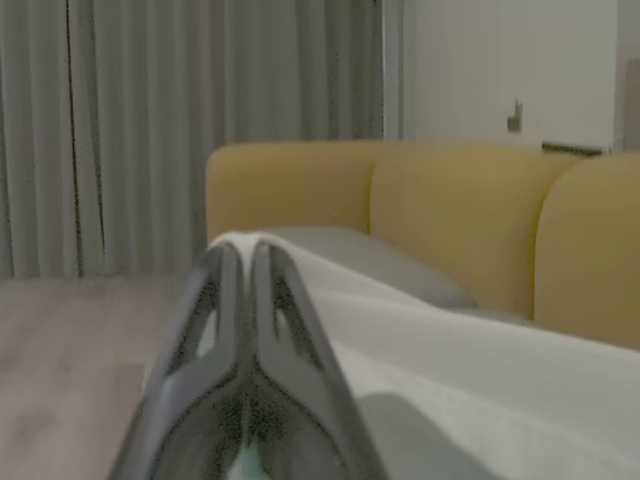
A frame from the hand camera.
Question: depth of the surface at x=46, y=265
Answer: The range from the camera to the surface at x=46, y=265 is 3.32 metres.

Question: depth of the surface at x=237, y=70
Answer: The range from the camera to the surface at x=237, y=70 is 3.41 metres.

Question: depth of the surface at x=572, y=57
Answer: The range from the camera to the surface at x=572, y=57 is 1.92 metres.

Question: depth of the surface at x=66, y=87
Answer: The range from the camera to the surface at x=66, y=87 is 3.24 metres.

